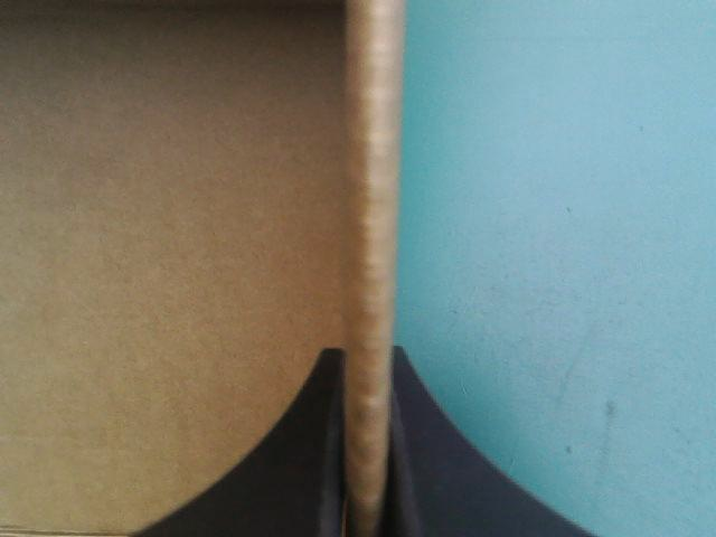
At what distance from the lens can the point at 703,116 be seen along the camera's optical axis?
0.42 meters

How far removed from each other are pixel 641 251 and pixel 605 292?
0.04 metres

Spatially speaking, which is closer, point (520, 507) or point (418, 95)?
point (520, 507)

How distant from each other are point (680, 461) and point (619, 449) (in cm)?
3.5

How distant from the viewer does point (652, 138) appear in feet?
1.41

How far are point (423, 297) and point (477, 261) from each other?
50mm

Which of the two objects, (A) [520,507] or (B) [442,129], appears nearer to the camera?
(A) [520,507]

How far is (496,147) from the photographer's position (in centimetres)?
46.1

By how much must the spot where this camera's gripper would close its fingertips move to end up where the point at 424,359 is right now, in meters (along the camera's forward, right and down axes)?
(0.287, 0.049, 0.055)

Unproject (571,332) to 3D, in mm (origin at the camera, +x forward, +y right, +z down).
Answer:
(390, 150, 63)

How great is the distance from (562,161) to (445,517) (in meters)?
0.42

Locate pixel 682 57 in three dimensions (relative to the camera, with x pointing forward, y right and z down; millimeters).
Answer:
(447, 262, -148)

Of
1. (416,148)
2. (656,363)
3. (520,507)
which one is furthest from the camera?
(416,148)

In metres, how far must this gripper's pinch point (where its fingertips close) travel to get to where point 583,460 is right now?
0.30

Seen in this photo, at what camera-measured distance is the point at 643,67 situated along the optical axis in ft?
1.49

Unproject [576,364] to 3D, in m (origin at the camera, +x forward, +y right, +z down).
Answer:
(0.381, 0.150, 0.083)

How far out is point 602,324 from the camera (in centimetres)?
38.6

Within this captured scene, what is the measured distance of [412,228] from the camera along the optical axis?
45.2cm

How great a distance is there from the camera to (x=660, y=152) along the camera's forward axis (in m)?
0.42

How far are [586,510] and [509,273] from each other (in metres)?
0.16

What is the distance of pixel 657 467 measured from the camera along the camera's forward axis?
0.35 m

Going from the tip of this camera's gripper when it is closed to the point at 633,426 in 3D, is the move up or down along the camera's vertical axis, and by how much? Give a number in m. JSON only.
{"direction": "down", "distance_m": 0.086}

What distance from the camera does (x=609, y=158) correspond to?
43.2cm

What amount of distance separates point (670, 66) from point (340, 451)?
1.569 ft

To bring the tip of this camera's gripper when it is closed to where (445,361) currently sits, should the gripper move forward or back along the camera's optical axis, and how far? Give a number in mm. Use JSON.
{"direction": "forward", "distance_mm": 282}

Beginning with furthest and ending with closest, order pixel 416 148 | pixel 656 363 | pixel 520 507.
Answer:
pixel 416 148
pixel 656 363
pixel 520 507

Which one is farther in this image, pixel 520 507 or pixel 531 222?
pixel 531 222
